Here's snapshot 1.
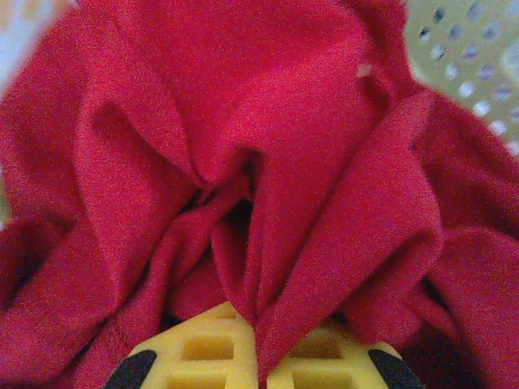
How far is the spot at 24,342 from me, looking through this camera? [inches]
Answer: 3.8 inches
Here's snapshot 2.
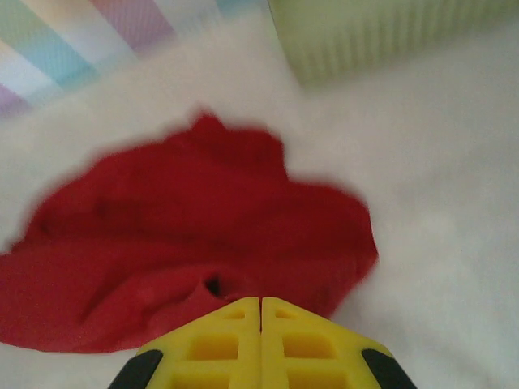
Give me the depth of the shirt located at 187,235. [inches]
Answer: 13.9 inches
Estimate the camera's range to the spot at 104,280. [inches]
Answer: 13.7 inches
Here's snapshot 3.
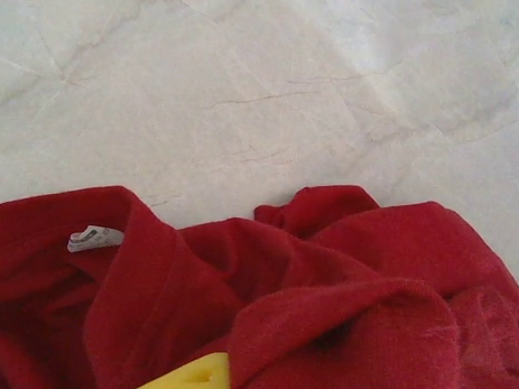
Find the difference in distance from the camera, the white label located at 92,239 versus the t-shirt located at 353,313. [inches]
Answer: 3.5 inches
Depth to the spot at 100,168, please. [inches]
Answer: 7.7 inches
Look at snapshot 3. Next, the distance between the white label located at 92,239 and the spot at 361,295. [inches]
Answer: 4.8 inches
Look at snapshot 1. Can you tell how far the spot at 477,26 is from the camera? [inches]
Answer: 7.0 inches
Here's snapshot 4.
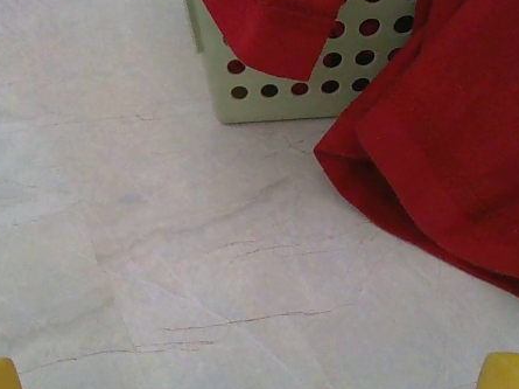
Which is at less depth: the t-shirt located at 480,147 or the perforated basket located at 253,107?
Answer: The t-shirt
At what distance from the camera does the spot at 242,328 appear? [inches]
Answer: 6.7 inches
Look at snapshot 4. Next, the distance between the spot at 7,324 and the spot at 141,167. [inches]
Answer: 3.7 inches
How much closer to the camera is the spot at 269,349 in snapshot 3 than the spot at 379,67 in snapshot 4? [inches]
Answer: 5.5 inches
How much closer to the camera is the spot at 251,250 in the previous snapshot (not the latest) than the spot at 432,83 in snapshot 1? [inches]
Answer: 1.6 inches
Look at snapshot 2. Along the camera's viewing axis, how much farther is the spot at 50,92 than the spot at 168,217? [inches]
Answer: 10.4 inches
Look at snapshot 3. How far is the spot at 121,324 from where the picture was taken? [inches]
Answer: 5.8 inches
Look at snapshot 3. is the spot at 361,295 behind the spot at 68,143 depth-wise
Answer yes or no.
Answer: No
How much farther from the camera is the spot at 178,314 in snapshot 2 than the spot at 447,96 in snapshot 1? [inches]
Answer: 3.8 inches
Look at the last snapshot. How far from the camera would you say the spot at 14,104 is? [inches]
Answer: 10.7 inches
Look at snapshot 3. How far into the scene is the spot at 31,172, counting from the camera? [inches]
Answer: 7.2 inches
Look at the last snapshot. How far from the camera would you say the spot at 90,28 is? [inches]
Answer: 12.7 inches
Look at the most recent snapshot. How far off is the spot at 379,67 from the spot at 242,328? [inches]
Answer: 5.3 inches
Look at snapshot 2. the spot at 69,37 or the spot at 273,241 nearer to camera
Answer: The spot at 273,241
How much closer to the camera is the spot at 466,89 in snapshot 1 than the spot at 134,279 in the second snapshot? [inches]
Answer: 5.4 inches
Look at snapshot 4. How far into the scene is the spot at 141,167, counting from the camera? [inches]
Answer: 9.0 inches
